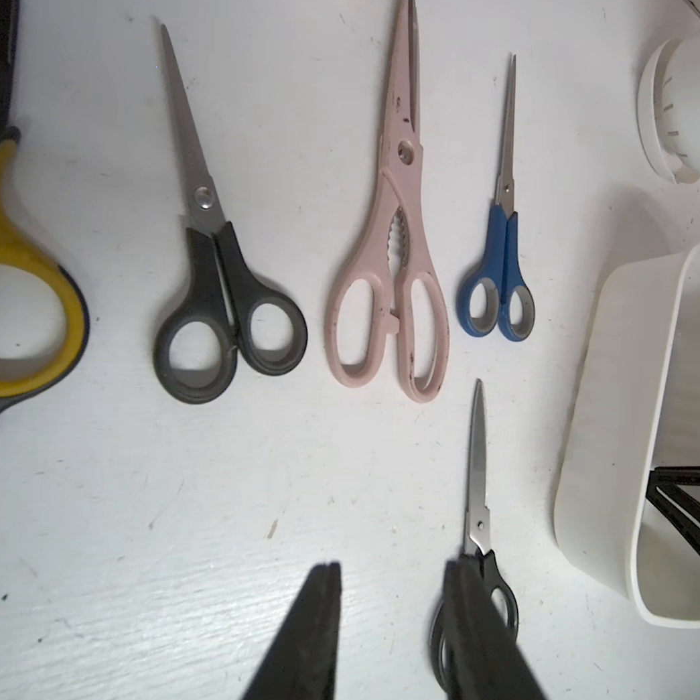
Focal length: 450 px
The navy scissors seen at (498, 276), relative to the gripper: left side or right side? right
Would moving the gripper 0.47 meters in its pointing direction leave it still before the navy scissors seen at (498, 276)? no
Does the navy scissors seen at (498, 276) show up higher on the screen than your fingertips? yes
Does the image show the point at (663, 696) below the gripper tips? yes
